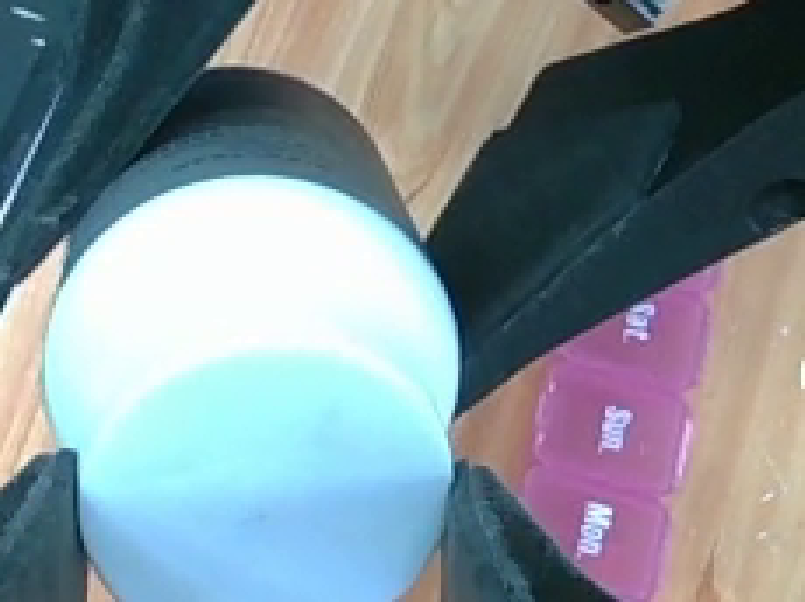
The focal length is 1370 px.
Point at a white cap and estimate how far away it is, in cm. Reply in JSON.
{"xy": [253, 337], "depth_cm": 13.6}
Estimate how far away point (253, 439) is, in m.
0.137
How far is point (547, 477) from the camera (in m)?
0.342
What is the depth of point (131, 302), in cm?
14.8
